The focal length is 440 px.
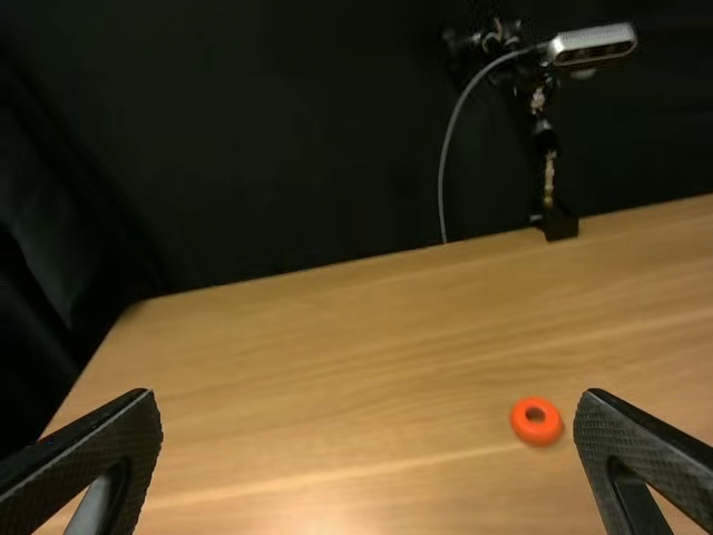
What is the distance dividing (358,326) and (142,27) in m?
0.50

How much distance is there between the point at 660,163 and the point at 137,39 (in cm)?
82.9

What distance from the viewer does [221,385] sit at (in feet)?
1.68

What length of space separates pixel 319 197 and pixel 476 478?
0.49 m

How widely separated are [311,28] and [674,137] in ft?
1.95

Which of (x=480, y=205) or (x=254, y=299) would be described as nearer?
(x=254, y=299)

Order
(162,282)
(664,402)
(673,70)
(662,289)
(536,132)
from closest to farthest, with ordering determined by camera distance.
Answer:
(664,402), (662,289), (536,132), (673,70), (162,282)

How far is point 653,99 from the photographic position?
26.30 inches

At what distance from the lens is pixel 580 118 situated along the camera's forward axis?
0.69m

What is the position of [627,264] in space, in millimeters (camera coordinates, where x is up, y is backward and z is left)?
(1, -550, -340)

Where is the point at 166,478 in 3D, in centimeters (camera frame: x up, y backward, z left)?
(-20.7, -41.9, 18.8)

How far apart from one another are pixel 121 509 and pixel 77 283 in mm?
682

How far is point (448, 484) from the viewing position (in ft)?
1.19

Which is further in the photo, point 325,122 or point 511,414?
point 325,122

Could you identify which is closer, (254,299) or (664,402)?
(664,402)

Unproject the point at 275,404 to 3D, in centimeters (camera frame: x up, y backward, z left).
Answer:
(-15.1, -47.2, 9.1)

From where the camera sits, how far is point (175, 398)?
50.5 cm

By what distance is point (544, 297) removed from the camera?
53.0 centimetres

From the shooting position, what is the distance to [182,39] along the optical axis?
1.959 feet

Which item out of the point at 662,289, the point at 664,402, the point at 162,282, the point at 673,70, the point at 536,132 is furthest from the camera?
the point at 162,282

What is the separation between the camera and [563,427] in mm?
377

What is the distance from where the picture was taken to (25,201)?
605 millimetres

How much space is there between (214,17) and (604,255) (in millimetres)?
613
